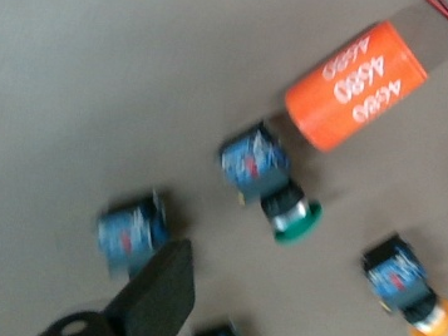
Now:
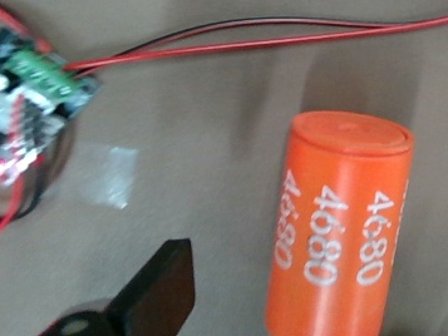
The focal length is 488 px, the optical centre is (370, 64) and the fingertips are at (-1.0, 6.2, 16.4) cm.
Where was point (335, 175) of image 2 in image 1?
[391, 56]
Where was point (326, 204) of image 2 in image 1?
[375, 65]
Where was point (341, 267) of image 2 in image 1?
[353, 99]
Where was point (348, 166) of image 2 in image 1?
[399, 58]
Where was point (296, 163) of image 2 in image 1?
[376, 37]
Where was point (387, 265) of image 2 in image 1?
[368, 119]
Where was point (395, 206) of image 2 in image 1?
[397, 96]
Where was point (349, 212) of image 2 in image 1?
[380, 78]
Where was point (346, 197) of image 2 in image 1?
[386, 70]
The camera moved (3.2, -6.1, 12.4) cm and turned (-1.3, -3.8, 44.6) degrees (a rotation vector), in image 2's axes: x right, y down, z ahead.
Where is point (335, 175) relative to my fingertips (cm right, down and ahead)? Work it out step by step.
Same point in image 1: (391, 56)
Lens distortion: small
Without the rotation = (391, 56) rotated by (1.3, 3.8, -44.6) degrees = (405, 21)
Shift in y = 21 - 175 = -154 px
Pixels from centre = 21 - 64 = -43 px
Depth = (focal length * move down - pixels from centre * move ahead) / shift = (488 * (-6.1) - (-43) * 12.4) / (-154) = (-2976.8 - (-533.2)) / (-154) = -2443.6 / (-154) = 15.9 cm
Right of the camera = (x - centre x) * depth / focal length = (335 - 370) * 15.9 / 488 = -1.1 cm
Down from the camera = (y - centre y) * depth / focal length = (175 - 64) * 15.9 / 488 = 3.6 cm
From the fingertips = (right, down, depth) - fingertips = (-1.1, 3.6, 15.9) - (-1.0, 6.2, 16.4) = (-0.1, -2.6, -0.5) cm
Between the fingers? no
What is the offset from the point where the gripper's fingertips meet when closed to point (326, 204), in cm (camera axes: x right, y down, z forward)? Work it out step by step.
Same point in image 1: (375, 65)
Lens distortion: small
Without the rotation = (375, 65) rotated by (1.3, 3.8, -44.6) degrees = (399, 39)
Shift in y = 39 - 204 = -165 px
Pixels from centre = 39 - 64 = -25 px
Depth = (focal length * move down - pixels from centre * move ahead) / shift = (488 * (-6.1) - (-25) * 12.4) / (-165) = (-2976.8 - (-310)) / (-165) = -2666.8 / (-165) = 16.2 cm
Right of the camera = (x - centre x) * depth / focal length = (326 - 370) * 16.2 / 488 = -1.5 cm
Down from the camera = (y - centre y) * depth / focal length = (204 - 64) * 16.2 / 488 = 4.6 cm
From the fingertips = (right, down, depth) - fingertips = (-1.5, 4.6, 16.2) - (-1.0, 6.2, 16.4) = (-0.5, -1.6, -0.2) cm
Between the fingers? maybe
